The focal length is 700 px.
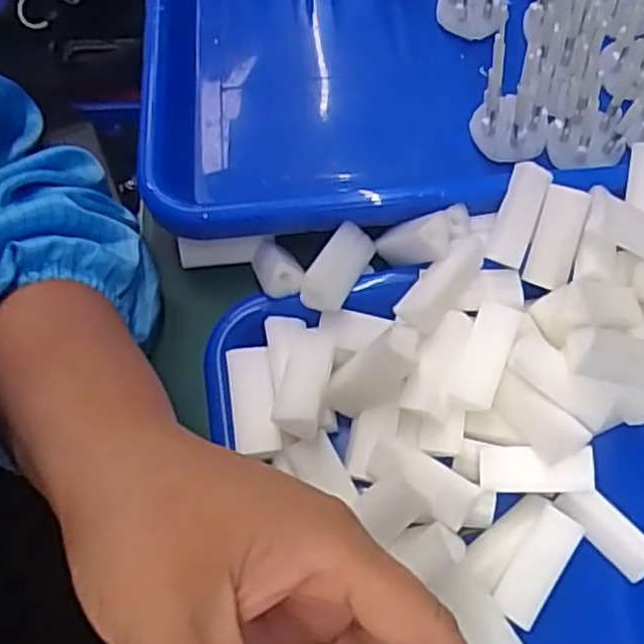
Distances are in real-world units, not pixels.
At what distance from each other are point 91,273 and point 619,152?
0.815 ft

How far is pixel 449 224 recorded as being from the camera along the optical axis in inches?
12.03

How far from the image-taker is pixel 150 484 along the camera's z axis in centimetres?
20.4

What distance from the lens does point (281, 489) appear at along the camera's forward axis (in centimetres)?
20.7

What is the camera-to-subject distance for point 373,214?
0.322 m

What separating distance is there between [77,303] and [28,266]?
0.024 m

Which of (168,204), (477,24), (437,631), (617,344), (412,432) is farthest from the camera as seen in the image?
(477,24)

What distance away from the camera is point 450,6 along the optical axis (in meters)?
0.368

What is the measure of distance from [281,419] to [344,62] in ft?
0.761

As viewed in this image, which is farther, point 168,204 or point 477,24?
point 477,24

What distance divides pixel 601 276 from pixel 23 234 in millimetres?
236

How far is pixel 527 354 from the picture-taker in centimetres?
27.9

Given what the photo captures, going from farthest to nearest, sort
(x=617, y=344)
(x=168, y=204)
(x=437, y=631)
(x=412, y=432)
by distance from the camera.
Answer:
(x=168, y=204) > (x=412, y=432) > (x=617, y=344) > (x=437, y=631)

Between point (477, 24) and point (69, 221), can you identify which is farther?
point (477, 24)

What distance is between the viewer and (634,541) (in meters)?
0.276

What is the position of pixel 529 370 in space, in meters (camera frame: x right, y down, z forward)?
(0.084, 0.020, 0.276)

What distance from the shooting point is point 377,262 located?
12.97 inches

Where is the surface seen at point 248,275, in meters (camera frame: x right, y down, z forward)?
(-0.035, -0.024, 0.357)

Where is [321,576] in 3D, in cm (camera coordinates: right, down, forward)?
(0.1, 6.7, 19.1)

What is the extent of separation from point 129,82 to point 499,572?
2.323 ft

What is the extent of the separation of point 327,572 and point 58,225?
18.8cm

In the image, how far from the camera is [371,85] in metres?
0.397

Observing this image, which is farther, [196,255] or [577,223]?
[196,255]
